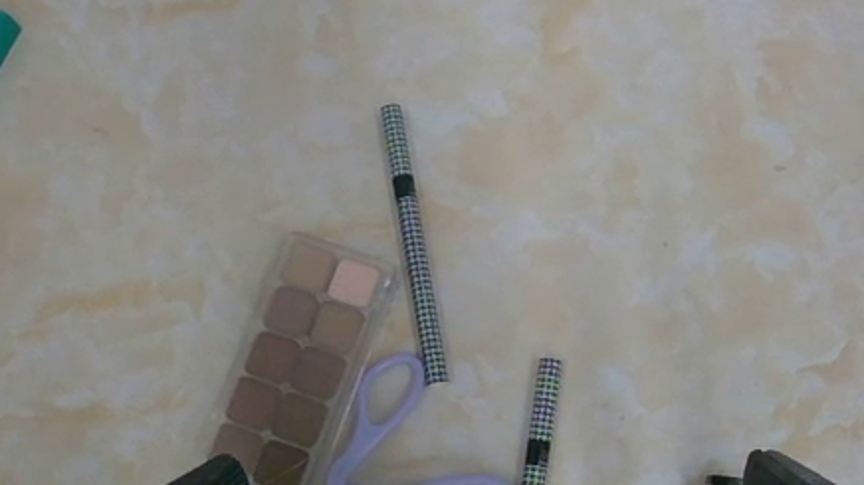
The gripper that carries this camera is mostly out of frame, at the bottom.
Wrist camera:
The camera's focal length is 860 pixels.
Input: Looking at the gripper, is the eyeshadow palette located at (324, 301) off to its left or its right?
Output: left
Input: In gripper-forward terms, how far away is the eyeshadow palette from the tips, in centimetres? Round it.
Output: around 18 cm
